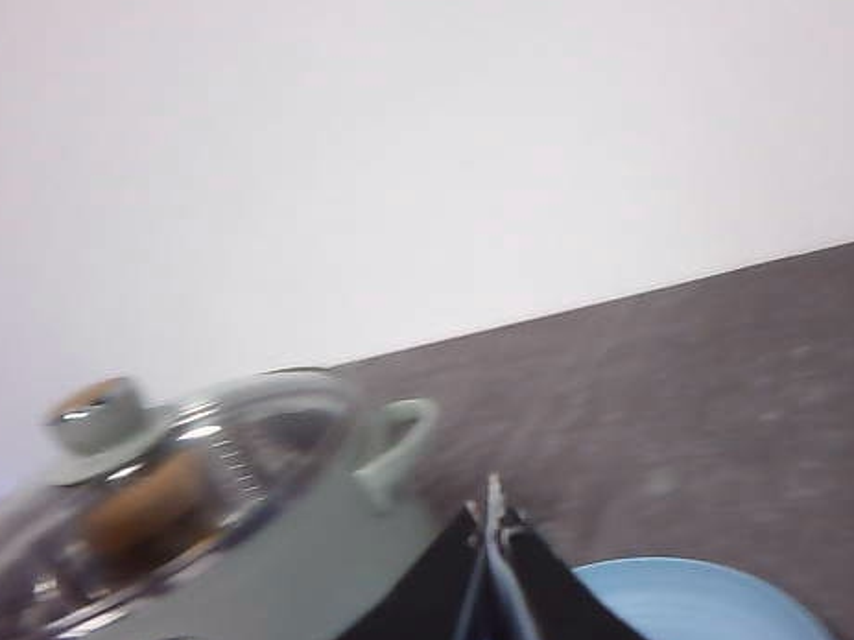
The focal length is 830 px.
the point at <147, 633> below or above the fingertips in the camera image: below
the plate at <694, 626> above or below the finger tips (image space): below
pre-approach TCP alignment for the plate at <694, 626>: 9.5 cm to the right, then 17.9 cm down
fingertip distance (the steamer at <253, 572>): 24.0 cm
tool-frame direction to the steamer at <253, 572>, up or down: down
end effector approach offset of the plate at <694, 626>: 19.8 cm
